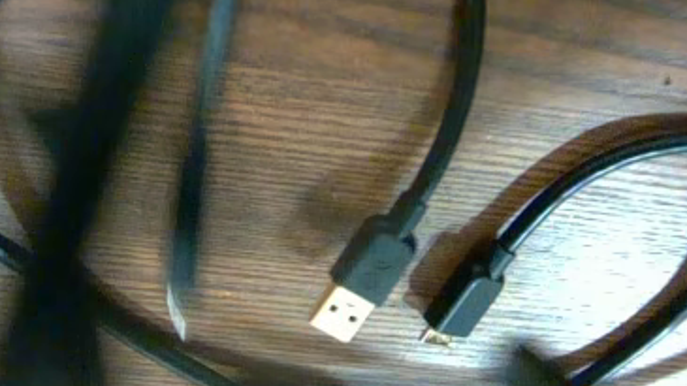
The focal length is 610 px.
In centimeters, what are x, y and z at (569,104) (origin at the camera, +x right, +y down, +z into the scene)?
(6.1, -2.4, 16.7)

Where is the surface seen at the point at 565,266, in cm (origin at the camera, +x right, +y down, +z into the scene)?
(6.5, 2.1, 18.6)

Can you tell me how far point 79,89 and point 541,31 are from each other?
11.9 cm

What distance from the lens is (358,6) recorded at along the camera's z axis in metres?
0.150

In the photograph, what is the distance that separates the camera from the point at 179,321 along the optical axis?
17.8cm

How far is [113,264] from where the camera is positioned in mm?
168

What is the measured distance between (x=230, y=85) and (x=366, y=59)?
35mm

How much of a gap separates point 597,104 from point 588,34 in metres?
0.020

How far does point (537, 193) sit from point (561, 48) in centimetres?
4.1

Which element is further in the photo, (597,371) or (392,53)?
(597,371)

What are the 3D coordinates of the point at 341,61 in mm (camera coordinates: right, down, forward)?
(-1, -34, 154)

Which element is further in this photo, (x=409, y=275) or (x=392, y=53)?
(x=409, y=275)

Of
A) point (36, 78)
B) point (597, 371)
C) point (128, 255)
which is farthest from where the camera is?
point (597, 371)

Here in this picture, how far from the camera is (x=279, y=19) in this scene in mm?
148

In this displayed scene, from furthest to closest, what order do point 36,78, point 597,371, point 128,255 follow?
point 597,371
point 128,255
point 36,78

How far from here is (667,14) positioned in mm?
160

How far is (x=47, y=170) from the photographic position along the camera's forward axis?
0.511 feet

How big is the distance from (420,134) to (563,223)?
0.052 meters

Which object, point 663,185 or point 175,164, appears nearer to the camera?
point 175,164

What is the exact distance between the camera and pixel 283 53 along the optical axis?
15.2cm

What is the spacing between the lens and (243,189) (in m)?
0.164

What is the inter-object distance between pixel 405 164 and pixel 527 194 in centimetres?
3.7

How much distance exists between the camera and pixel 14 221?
0.160m
